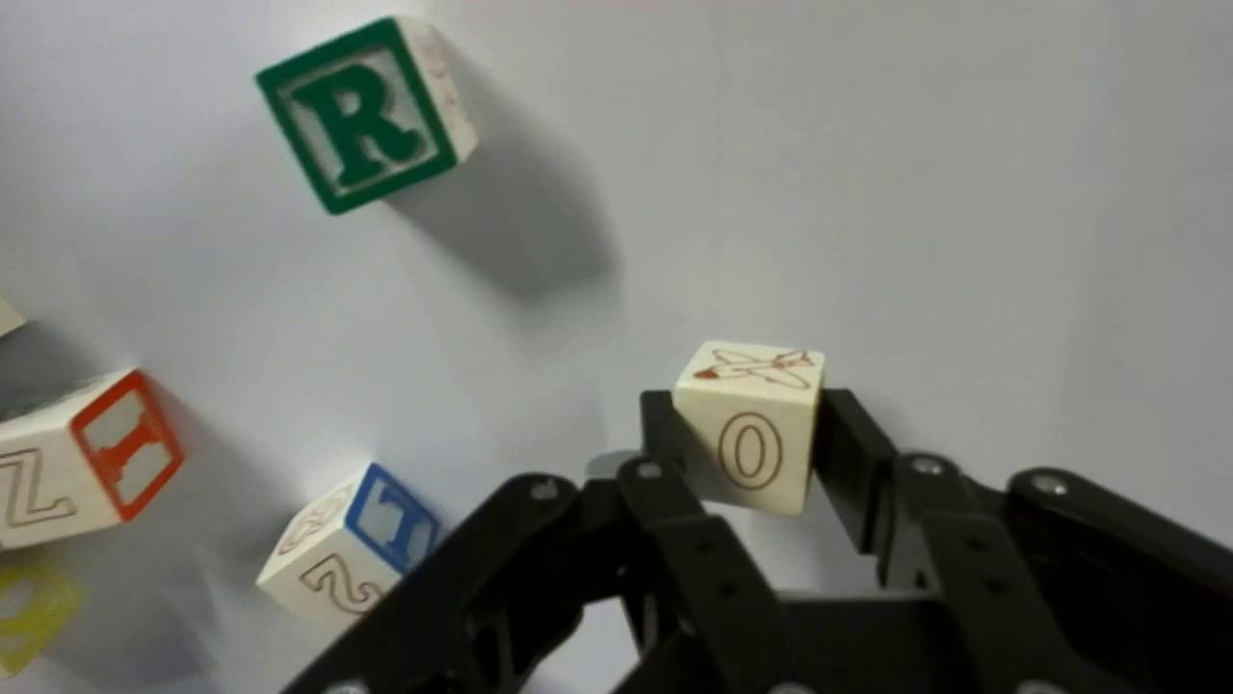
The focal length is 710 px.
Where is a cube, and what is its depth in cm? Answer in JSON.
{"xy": [755, 461], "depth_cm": 16.2}
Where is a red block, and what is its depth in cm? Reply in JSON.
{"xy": [89, 461], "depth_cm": 16.6}
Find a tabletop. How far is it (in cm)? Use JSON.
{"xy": [962, 241], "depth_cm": 19.4}
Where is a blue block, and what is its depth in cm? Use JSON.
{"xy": [345, 545], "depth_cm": 18.3}
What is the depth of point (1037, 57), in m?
0.175
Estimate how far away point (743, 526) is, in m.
0.229
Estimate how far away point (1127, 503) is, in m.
0.115
